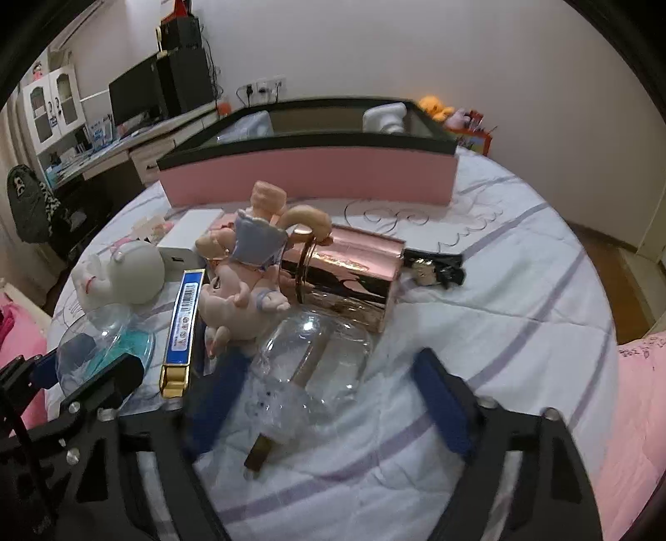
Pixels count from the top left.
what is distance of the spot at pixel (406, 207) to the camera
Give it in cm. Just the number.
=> 19.0
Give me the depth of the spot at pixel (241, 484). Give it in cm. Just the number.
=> 7.5
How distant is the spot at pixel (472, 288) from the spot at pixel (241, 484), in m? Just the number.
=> 0.152
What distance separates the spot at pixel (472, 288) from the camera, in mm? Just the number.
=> 132
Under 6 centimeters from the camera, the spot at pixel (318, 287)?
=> Nope
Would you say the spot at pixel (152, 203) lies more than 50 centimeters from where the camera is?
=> Nope
